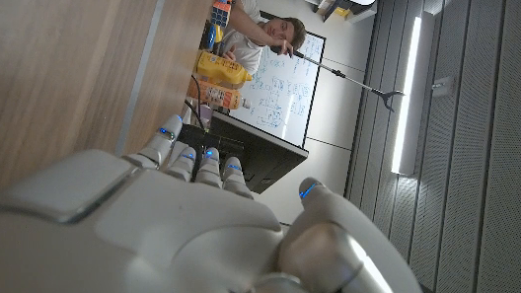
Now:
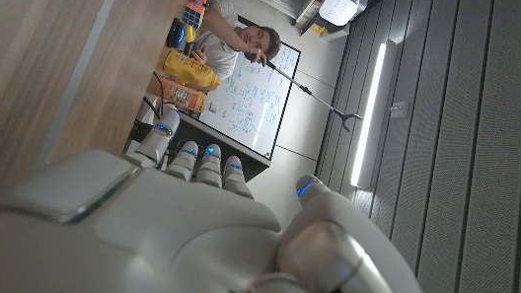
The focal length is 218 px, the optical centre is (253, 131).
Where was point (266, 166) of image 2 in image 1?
[304, 157]
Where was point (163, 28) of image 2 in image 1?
[197, 31]
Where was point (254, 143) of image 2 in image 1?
[283, 137]
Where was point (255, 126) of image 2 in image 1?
[283, 120]
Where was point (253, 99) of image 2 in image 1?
[279, 92]
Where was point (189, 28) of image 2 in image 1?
[218, 27]
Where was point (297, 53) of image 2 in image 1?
[322, 40]
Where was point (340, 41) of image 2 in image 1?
[368, 22]
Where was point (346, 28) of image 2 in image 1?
[374, 6]
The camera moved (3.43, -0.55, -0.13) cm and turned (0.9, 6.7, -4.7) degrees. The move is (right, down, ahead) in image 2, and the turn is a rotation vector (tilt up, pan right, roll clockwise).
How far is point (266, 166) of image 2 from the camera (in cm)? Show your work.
Match in image 1: (304, 157)
Lens distortion: small
With the camera's turn undone = (304, 157) rotated by (-0.9, -6.7, 4.7) degrees = (275, 163)
Shift in x = 275 - 266 = 9 px, too small to triangulate
Depth ≈ 79.7 cm
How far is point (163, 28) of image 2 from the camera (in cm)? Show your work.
Match in image 1: (197, 31)
Lens distortion: small, but non-square pixels can throw off triangulation
Depth ≈ 47.5 cm
